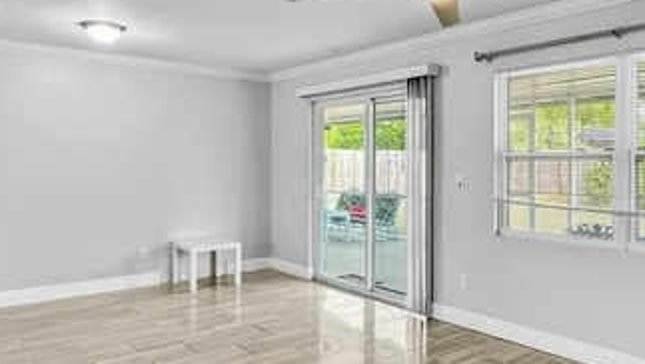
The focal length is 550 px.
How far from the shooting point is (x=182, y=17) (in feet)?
14.3

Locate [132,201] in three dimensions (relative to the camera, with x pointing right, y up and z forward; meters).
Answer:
(-2.04, -0.20, 6.16)

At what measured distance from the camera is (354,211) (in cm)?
605

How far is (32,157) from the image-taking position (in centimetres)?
556

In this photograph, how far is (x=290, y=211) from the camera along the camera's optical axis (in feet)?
22.5

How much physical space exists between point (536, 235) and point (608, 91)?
45.9 inches

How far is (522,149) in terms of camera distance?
421cm

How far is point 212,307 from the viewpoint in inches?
211

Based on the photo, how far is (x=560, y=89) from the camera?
3.94m

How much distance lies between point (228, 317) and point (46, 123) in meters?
2.67

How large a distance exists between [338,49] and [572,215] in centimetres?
279

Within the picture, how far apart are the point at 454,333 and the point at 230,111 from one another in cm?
385

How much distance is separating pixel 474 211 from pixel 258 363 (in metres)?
2.08

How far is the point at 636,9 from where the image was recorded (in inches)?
135

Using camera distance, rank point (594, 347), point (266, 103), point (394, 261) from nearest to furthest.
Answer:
point (594, 347), point (394, 261), point (266, 103)

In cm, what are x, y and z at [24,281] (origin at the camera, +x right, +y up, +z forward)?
(-285, -95, 557)

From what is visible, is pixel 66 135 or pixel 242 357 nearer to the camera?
pixel 242 357

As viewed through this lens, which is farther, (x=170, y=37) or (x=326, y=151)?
(x=326, y=151)

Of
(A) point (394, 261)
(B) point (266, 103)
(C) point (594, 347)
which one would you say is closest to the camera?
(C) point (594, 347)

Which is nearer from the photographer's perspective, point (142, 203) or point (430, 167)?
point (430, 167)

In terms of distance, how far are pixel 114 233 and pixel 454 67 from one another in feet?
12.9

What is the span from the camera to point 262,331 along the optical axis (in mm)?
4596

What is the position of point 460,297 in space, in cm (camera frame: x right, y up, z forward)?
(119, -98, 467)
